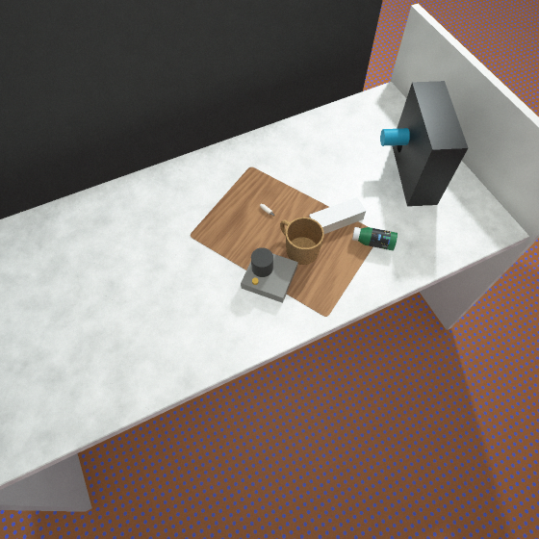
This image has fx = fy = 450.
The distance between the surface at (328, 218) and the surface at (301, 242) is 3.3 inches.
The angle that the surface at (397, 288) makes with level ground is 0 degrees.
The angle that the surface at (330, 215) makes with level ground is 0 degrees.
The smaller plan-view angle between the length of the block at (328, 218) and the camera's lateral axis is 24 degrees.
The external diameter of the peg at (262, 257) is 1.9 inches.
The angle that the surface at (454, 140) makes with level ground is 0 degrees.
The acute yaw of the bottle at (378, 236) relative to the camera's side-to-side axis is 14 degrees.
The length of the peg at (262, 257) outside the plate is 1.8 inches.
